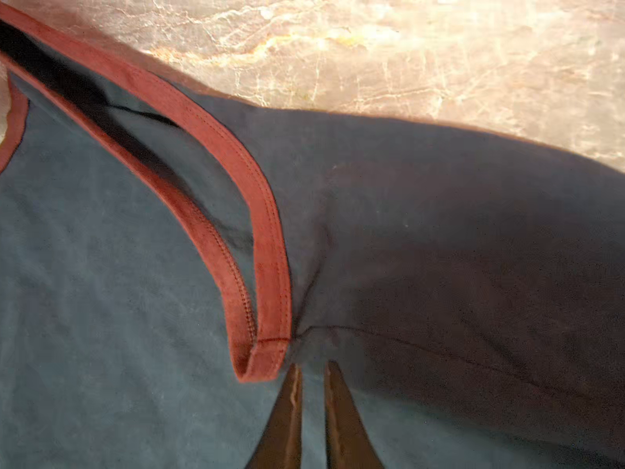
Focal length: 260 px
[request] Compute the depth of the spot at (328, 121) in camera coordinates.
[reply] 16.8 cm
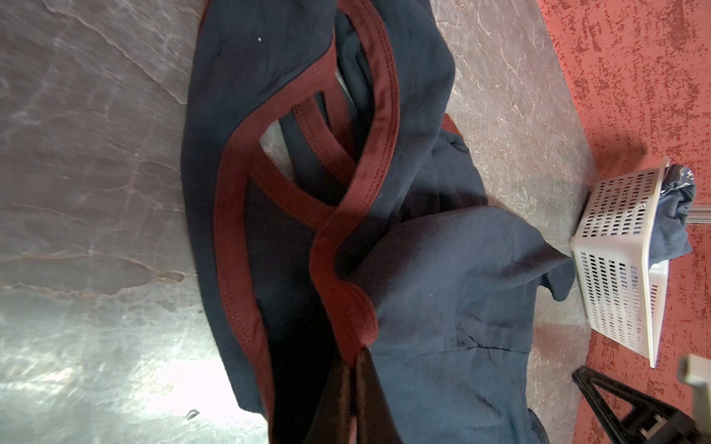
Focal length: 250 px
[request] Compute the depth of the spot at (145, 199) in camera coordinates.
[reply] 12.0 cm
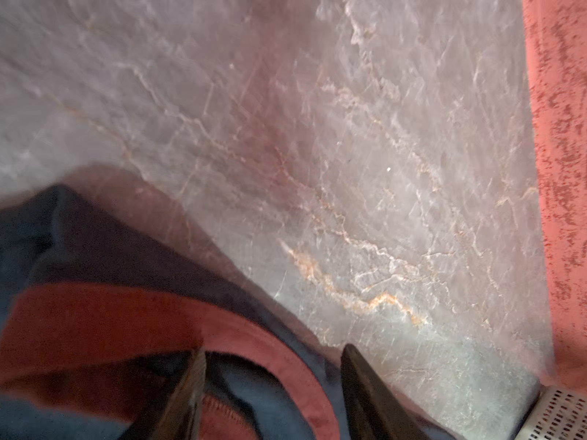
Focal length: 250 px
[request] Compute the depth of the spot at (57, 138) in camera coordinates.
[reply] 7.7 cm
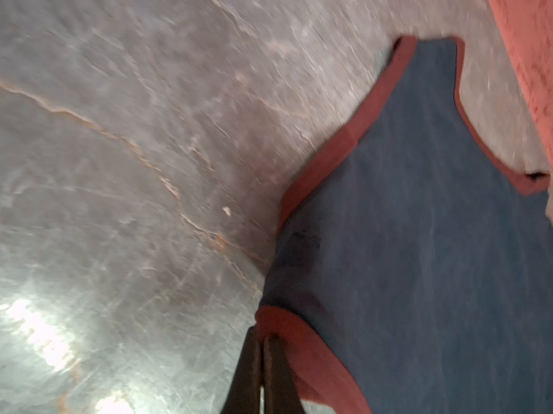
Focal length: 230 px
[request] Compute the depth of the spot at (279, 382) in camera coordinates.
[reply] 6.6 cm
